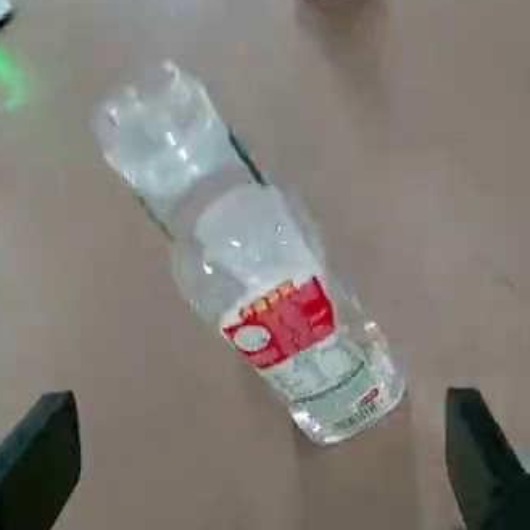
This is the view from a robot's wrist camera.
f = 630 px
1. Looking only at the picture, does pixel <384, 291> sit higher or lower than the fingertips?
higher
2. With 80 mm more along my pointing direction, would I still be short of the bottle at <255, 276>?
no
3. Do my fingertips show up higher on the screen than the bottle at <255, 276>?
no
